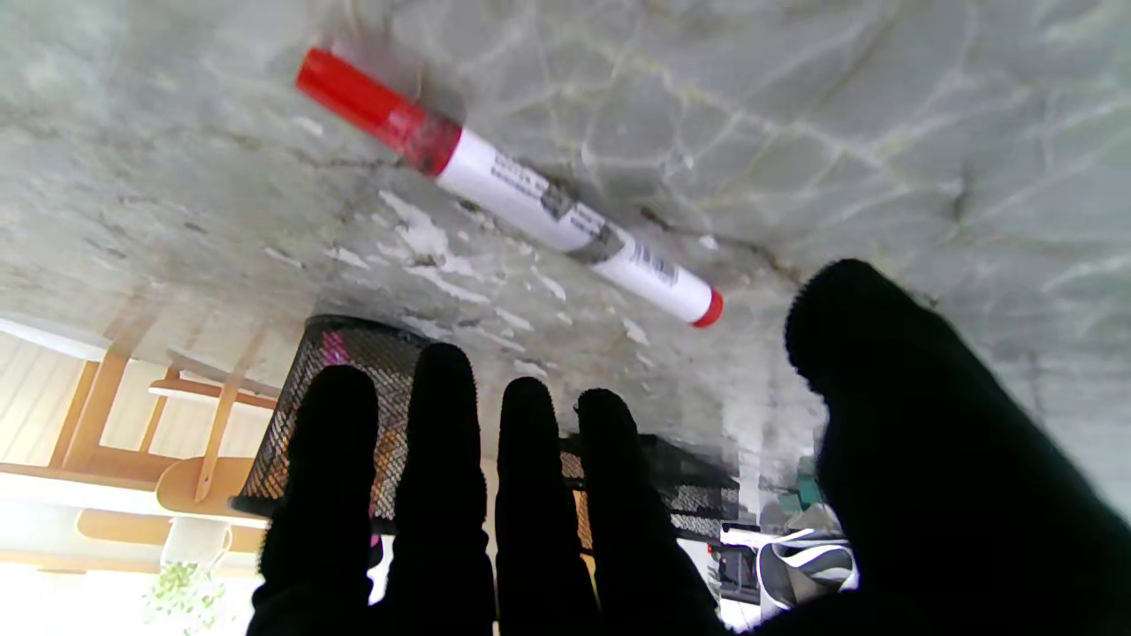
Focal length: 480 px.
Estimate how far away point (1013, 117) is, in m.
0.088
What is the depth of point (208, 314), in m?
0.282
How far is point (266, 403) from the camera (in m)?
0.502
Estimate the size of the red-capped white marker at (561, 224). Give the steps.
Real size ≈ 13.2 cm
Endpoints: (303, 64), (716, 320)
Apparent size = sqrt((716 - 303)^2 + (320 - 64)^2) = 486 px
